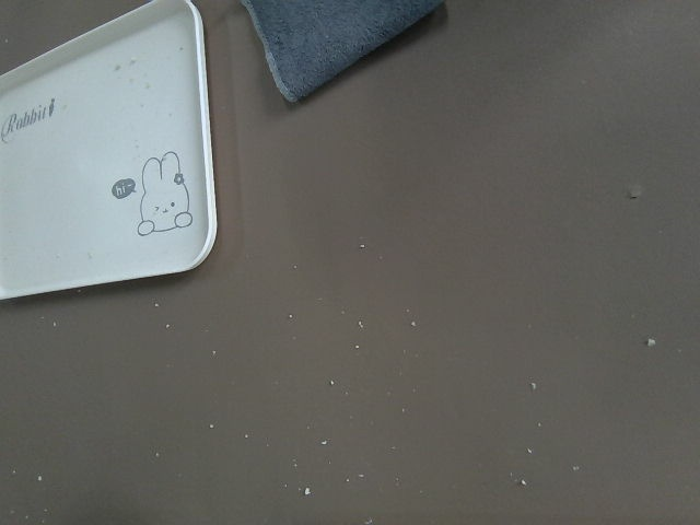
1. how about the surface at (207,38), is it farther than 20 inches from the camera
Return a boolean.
False
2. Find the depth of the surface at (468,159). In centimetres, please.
Around 30 centimetres.
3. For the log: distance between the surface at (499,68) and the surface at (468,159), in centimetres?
About 5 centimetres, straight-line.
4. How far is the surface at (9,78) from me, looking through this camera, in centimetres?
Around 50 centimetres.
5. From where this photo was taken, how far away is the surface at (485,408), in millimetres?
Approximately 291 millimetres.
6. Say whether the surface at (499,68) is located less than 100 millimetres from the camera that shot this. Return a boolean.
False
